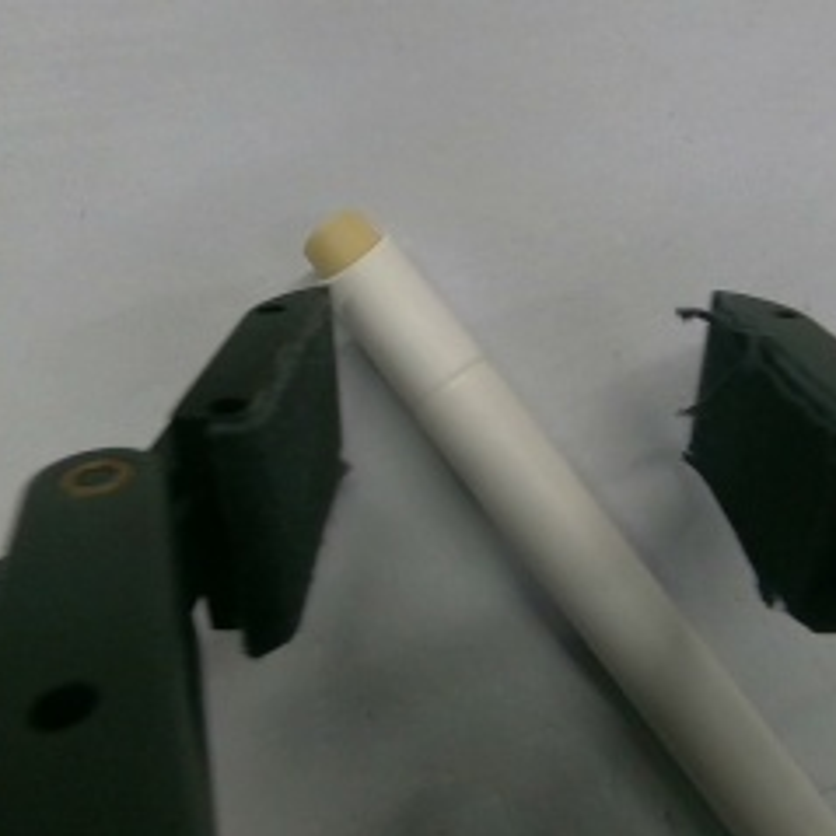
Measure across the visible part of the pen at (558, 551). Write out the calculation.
Real size ~ 1.3 cm
Opposite edges: (531, 572), (607, 514)
Size in the image = sqrt((607 - 531)**2 + (572 - 514)**2) = 96 px
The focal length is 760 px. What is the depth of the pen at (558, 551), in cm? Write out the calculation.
Distance from the camera = focal length * real size / size in the image = 760 * 1.3 / 96 = 10.3 cm
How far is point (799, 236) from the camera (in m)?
0.116
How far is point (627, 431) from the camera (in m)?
0.112
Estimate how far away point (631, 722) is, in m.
0.108
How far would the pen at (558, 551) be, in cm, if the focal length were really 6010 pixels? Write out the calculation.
Distance from the camera = focal length * real size / size in the image = 6010 * 1.3 / 96 = 81.4 cm
